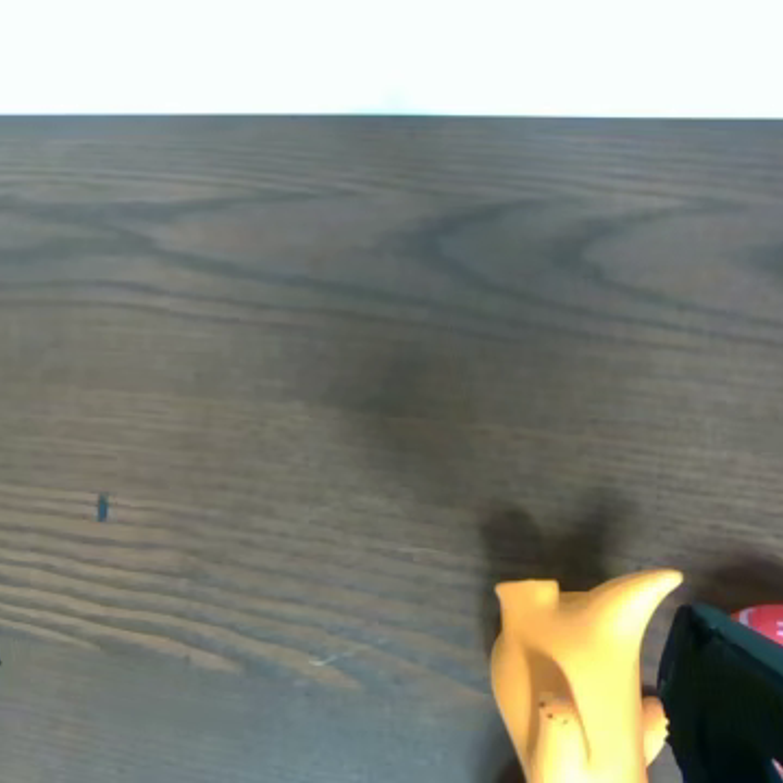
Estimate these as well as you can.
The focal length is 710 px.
the yellow toy at column 586, row 729 forward separation from the jaw tips along the approach axis (metres): 0.106
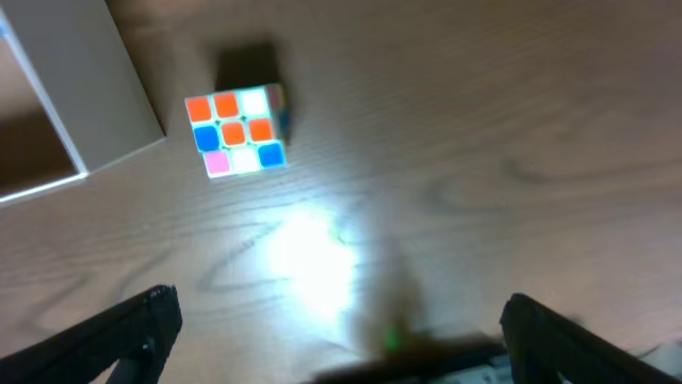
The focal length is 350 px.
the cube at column 238, row 117 forward separation from the jaw tips along the approach axis (metres): 0.157
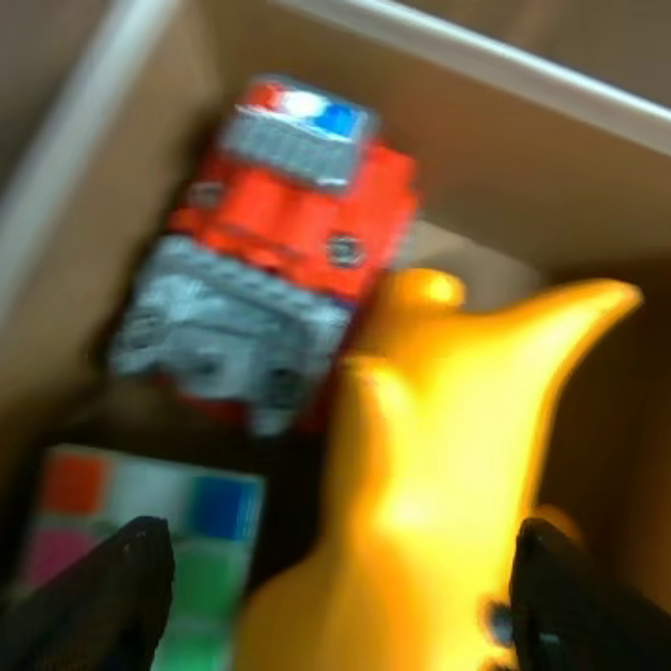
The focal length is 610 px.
the yellow toy at column 457, row 373 forward separation from the jaw tips along the approach axis (metres): 0.052
